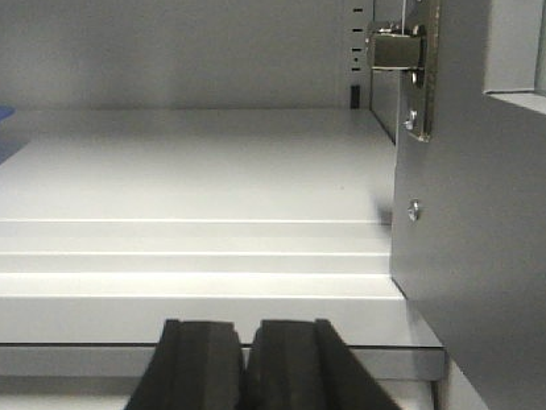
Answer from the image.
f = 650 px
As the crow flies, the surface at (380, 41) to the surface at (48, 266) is 7.4 inches.
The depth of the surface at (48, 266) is 12.4 inches.
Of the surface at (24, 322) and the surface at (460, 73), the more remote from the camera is the surface at (24, 322).
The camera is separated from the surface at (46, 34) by 26.6 inches.
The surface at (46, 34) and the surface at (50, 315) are 18.2 inches apart.
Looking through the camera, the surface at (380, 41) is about 11.0 inches away.
